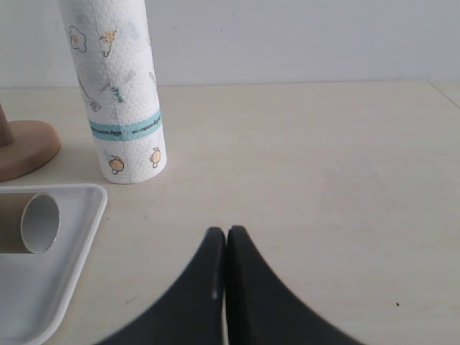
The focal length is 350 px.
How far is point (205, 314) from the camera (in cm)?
6.8
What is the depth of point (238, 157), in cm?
47.1
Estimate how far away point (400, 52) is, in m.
0.62
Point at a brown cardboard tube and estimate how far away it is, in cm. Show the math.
Location: (29, 215)
Edge pixels: (29, 193), (29, 253)
Size in the image = 253 - 193 = 60 px
Physical size ~ 4.6 cm
Distance from the camera = focal length * physical size / size in the image = 350 * 4.6 / 60 = 26.8 cm
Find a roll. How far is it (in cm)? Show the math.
Location: (108, 30)
Edge pixels: (82, 93), (156, 82)
Size in the image = sqrt((156 - 82)**2 + (93 - 82)**2) = 75 px
Physical size ~ 7.7 cm
Distance from the camera = focal length * physical size / size in the image = 350 * 7.7 / 75 = 35.9 cm
